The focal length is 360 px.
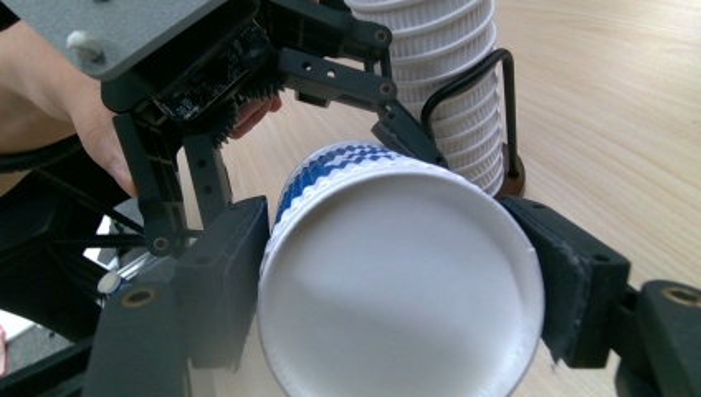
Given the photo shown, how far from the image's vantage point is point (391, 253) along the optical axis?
0.231 feet

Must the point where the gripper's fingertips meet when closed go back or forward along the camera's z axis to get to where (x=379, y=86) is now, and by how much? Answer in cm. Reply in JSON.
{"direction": "forward", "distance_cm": 3.6}

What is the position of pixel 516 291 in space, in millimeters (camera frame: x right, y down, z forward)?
(34, 19, 72)

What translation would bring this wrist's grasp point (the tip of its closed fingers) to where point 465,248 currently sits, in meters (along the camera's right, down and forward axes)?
(0.014, 0.002, -0.041)

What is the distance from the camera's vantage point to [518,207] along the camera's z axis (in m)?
0.09

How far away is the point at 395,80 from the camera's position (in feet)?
0.68

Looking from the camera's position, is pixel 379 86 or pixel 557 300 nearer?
pixel 557 300

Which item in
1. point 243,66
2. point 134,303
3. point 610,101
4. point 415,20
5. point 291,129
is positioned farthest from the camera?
point 291,129

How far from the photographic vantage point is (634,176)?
10.36 inches

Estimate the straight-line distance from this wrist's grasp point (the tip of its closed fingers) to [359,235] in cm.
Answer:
4.3

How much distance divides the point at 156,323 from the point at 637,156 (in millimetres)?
335

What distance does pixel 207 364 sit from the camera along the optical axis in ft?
0.22

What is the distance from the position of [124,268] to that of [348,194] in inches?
68.40

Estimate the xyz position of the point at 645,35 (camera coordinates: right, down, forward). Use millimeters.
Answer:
(288, -159, 346)

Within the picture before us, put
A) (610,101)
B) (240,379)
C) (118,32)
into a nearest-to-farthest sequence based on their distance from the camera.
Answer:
(118,32)
(240,379)
(610,101)

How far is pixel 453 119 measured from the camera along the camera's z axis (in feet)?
0.71

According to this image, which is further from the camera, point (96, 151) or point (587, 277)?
point (96, 151)

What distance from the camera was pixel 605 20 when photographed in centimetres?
37.9

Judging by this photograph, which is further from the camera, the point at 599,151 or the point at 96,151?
the point at 599,151

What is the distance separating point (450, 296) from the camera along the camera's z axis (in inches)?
2.80

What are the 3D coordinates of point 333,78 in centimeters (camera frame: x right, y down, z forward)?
(-0.6, -4.8, 14.3)

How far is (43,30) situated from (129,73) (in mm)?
48

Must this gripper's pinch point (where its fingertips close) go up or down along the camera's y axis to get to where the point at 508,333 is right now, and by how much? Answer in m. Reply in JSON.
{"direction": "down", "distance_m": 0.019}

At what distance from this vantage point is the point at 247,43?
0.13 meters

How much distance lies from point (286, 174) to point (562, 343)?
359mm

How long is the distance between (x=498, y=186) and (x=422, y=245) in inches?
9.16
